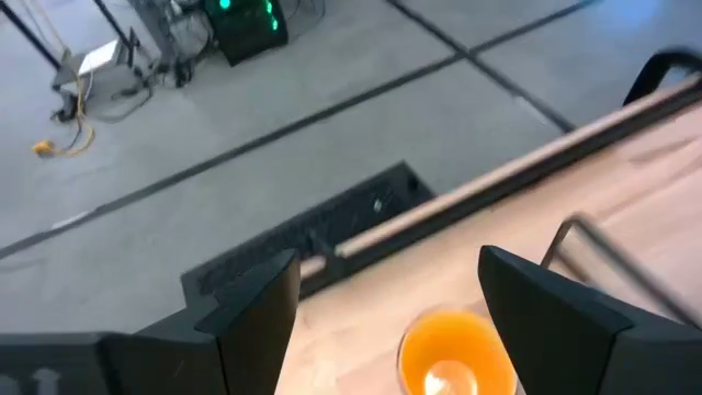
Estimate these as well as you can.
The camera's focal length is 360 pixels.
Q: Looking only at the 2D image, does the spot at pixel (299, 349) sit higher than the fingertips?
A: no
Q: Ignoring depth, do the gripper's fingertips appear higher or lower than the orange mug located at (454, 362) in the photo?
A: higher
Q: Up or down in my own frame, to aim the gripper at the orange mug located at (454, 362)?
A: down
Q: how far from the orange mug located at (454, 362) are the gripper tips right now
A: 21.7 cm
